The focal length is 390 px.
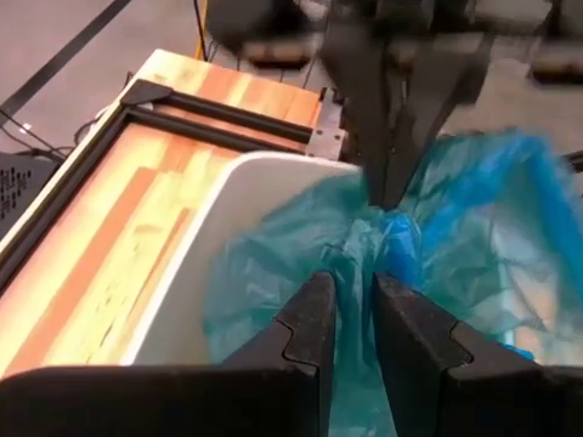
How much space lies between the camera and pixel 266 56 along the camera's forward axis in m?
0.21

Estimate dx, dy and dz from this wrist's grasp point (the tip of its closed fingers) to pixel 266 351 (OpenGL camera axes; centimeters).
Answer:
(-2.3, -0.1, 4.6)

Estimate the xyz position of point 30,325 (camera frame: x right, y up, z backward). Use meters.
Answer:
(-0.289, -0.120, -0.456)

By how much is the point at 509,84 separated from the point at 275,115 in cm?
205.9

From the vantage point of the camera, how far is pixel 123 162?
1.946ft

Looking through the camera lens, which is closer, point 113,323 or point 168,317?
point 168,317

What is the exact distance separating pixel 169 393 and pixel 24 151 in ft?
5.96

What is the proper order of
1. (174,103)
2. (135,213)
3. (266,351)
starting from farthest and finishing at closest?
(174,103), (135,213), (266,351)

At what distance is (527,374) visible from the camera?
1.56 inches

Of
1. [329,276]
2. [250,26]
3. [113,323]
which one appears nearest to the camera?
[329,276]

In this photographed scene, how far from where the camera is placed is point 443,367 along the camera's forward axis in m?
0.06

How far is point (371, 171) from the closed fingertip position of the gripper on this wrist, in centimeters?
7.7

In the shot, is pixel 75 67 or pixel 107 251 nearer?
pixel 107 251

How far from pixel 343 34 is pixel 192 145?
48.9 cm

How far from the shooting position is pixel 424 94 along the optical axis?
0.16 meters

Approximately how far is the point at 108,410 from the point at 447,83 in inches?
6.27

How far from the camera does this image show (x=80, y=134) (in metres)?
1.61

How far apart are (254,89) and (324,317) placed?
685 millimetres

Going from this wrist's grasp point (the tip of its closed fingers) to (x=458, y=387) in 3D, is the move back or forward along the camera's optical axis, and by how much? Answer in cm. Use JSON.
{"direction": "back", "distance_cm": 5.4}

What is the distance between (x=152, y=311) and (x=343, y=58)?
144mm

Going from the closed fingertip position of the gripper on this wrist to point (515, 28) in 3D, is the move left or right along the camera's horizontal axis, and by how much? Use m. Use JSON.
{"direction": "right", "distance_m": 0.073}

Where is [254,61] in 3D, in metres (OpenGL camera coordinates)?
(-0.020, 0.085, -0.215)

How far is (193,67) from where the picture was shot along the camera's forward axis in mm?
720

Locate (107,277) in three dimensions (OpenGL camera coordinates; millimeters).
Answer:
(-223, -72, -496)

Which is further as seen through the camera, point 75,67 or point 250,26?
point 75,67

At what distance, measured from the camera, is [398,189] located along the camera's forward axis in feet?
0.55

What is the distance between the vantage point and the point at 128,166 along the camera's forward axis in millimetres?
590
